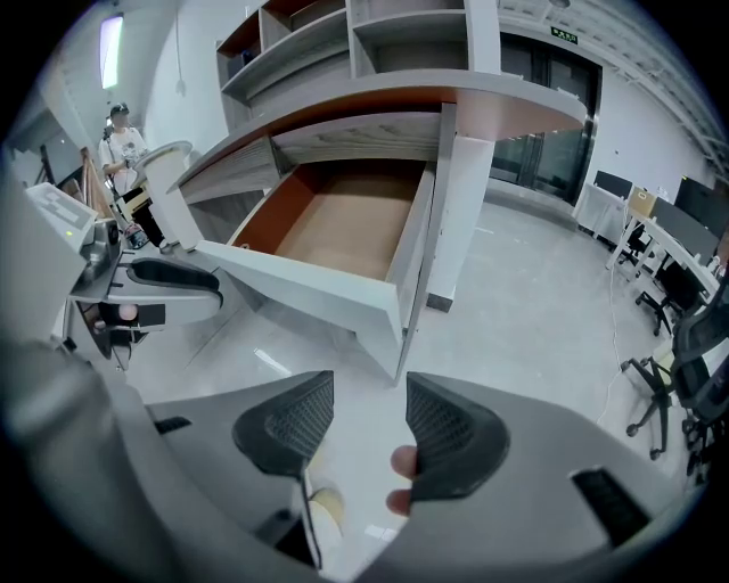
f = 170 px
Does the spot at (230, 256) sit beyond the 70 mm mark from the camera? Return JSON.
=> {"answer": true}
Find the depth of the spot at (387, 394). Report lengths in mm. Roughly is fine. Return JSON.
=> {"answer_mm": 562}
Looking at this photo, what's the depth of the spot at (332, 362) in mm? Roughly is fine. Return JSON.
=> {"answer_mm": 649}
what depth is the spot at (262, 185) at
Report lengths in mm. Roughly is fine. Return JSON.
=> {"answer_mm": 214}
